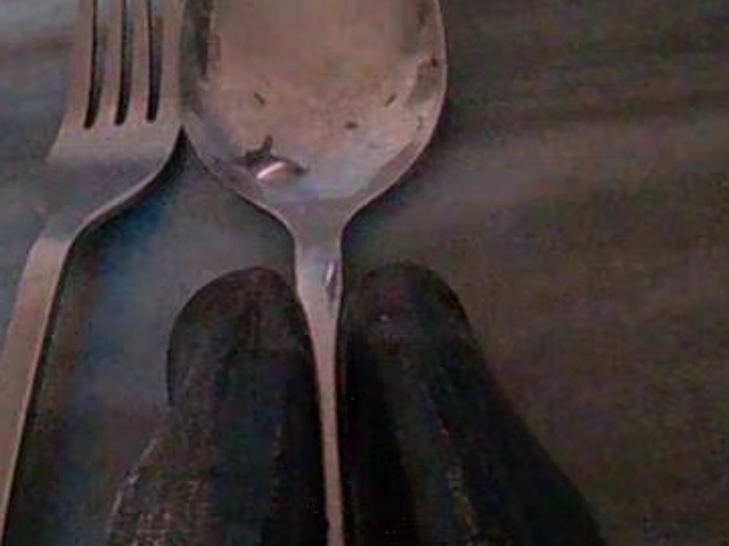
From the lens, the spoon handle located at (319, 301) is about 11cm away.
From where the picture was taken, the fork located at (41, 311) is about 11cm away.
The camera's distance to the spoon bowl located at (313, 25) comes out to 13cm.
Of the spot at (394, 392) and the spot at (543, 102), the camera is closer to the spot at (394, 392).
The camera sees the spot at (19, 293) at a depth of 12cm.
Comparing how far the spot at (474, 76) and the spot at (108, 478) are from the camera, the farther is the spot at (474, 76).
